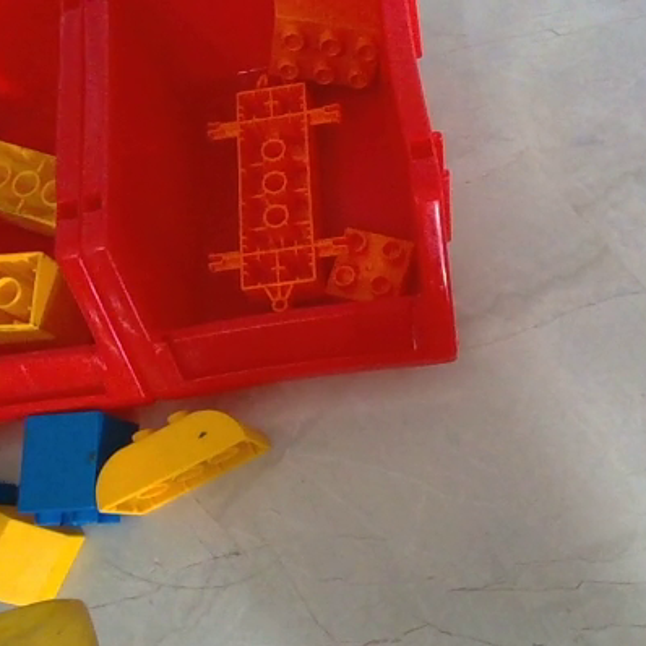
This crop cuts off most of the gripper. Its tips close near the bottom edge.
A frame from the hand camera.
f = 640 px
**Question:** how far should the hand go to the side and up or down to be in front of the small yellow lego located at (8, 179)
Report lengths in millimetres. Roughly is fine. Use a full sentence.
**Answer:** Aiming the tool tip at the small yellow lego located at (8, 179) without moving forward requires 180 mm left and 32 mm up.

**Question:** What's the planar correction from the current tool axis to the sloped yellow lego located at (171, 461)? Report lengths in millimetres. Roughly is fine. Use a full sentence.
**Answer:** The sideways and vertical offset from the gripper's axis to the sloped yellow lego located at (171, 461) is 89 mm left and 58 mm down.

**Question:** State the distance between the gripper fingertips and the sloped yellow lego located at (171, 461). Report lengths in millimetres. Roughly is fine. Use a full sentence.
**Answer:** Distance from the claw tips to the sloped yellow lego located at (171, 461) is estimated at 173 mm.

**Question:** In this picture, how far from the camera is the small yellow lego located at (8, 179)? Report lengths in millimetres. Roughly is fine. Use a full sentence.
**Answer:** Measured from the camera, the small yellow lego located at (8, 179) is 287 mm away.

